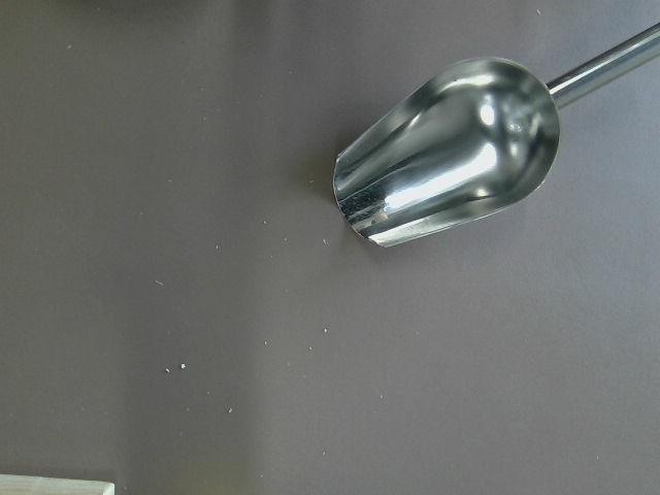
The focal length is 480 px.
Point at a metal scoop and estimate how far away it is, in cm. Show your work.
Position in the image: (450, 150)
Edge pixels: (466, 61), (540, 183)
Size in pixels = sqrt((540 - 466)^2 + (183 - 61)^2) = 143 px
Real size ≈ 9.2 cm
Depth = focal length * real size / size in pixels = 480 * 9.2 / 143 = 30.9 cm
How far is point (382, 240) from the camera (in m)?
0.333
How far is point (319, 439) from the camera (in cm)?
33.9
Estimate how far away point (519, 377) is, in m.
0.345
